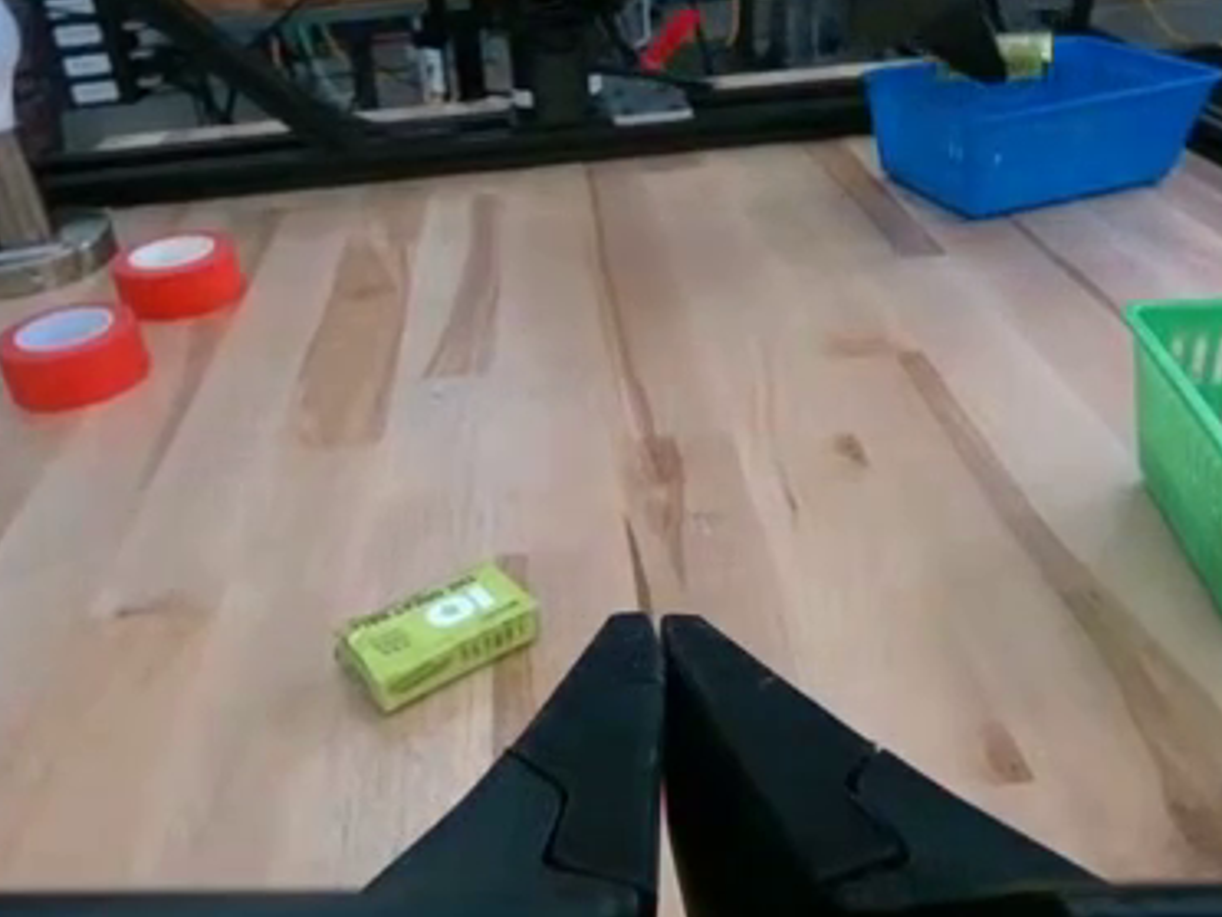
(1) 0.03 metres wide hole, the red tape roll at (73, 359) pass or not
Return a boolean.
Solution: false
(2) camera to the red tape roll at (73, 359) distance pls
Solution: 447 millimetres
